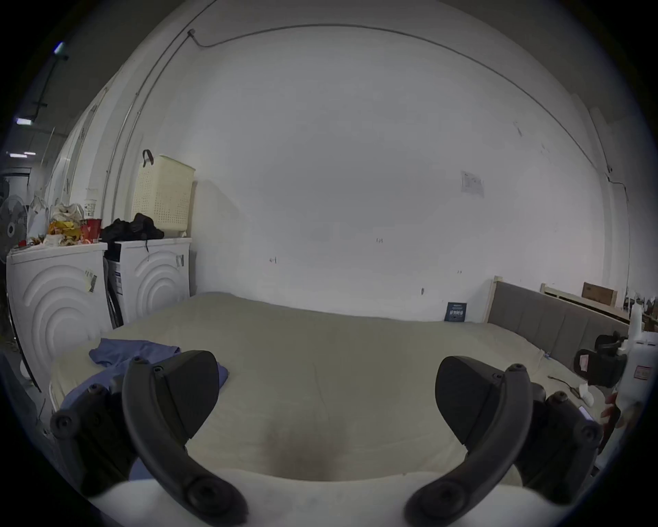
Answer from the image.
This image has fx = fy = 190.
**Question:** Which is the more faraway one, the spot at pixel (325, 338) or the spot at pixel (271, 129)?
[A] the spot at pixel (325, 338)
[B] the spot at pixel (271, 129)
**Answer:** B

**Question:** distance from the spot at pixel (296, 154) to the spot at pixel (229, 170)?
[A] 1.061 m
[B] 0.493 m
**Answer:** B

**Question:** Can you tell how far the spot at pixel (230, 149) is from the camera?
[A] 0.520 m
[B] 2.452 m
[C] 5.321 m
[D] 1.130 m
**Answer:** D

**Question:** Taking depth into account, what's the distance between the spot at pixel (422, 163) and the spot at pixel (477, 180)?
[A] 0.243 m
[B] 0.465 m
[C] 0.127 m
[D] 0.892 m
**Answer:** B

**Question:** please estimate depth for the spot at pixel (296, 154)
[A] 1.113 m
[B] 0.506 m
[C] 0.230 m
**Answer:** A

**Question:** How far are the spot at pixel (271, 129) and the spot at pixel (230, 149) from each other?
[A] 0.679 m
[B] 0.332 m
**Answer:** B

